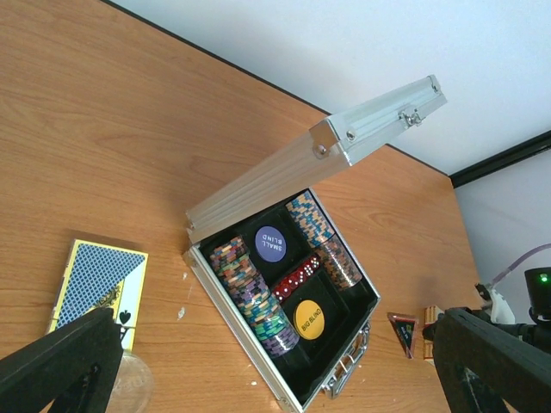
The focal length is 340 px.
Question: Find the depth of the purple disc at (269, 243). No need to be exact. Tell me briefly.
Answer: 0.43 meters or so.

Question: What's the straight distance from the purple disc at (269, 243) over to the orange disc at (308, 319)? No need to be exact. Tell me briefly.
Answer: Just about 0.11 meters.

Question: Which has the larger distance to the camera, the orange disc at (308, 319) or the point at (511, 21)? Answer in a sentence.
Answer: I'd go with the point at (511, 21).

